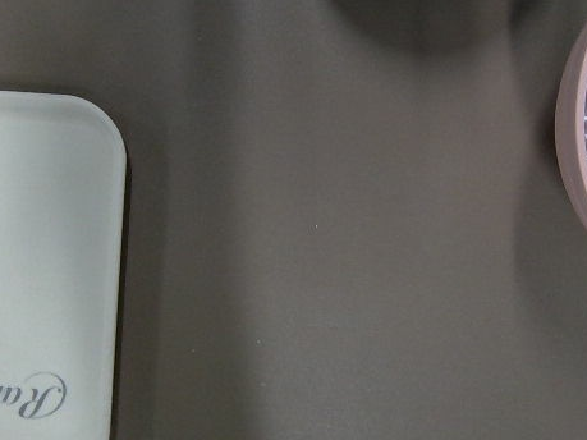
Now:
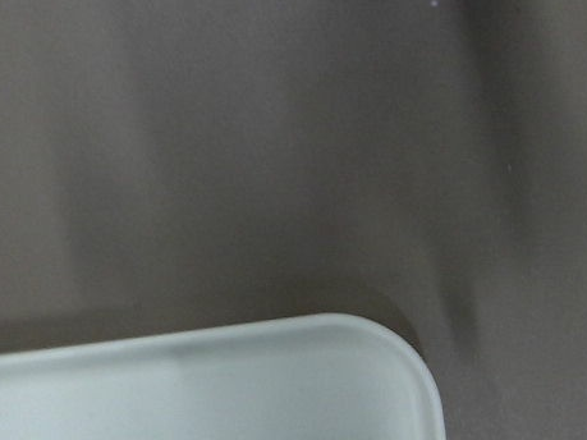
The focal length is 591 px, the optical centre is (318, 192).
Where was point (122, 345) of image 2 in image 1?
out of view
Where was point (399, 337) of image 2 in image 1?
[116, 123]
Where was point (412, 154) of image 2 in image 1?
[145, 18]
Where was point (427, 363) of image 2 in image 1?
[130, 143]
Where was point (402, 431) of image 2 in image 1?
[107, 179]
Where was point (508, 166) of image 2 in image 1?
[199, 37]
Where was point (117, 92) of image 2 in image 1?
out of view
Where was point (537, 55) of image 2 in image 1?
out of view
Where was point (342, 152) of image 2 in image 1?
[103, 8]
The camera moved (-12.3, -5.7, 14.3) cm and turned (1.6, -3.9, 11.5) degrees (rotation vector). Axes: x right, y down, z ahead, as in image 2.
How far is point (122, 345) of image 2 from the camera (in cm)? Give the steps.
In image 1: out of view, so can't triangulate
Depth ≈ 20.1 cm
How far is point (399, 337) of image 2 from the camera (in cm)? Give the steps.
In image 1: (116, 123)
Lens distortion: small
With the camera's turn undone = (116, 123) rotated by (-1.6, 3.9, -11.5) degrees = (152, 178)
Disparity in x = 152 − 399 = -247 px
Pixels from centre = 152 − 318 = -166 px
Depth = (focal length × move right − pixels from centre × move ahead) ÷ disparity = (591 × (-12.3) − (-166) × 14.3) ÷ (-247) = (-7269.3 − (-2373.8)) ÷ (-247) = -4895.5 ÷ (-247) = 19.8 cm
